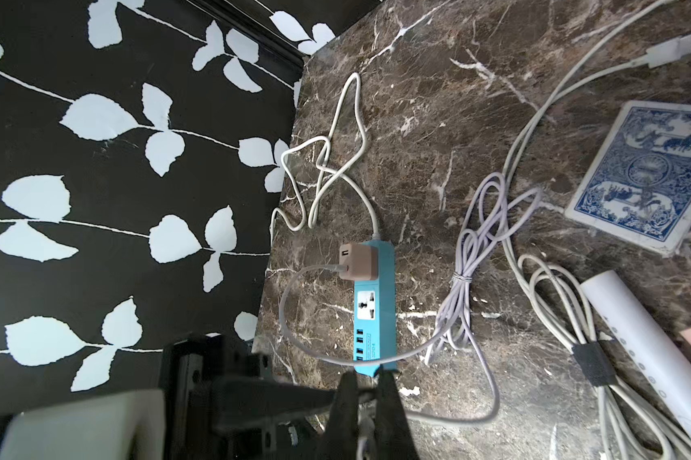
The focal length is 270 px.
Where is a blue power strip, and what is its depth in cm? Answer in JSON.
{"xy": [375, 293], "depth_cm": 35.0}
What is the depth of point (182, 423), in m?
0.124
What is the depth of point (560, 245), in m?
0.237
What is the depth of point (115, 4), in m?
0.514
